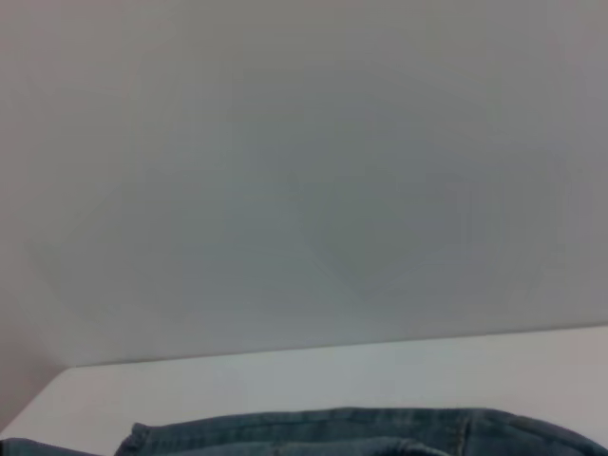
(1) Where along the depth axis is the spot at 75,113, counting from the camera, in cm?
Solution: 49.3 centimeters
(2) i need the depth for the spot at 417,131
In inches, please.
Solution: 14.5 inches
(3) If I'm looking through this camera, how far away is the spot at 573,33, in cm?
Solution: 29.9 centimeters
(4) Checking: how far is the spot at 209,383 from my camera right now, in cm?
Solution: 61.4 centimeters
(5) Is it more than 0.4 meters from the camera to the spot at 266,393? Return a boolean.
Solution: True
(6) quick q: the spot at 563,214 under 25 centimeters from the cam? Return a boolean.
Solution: False
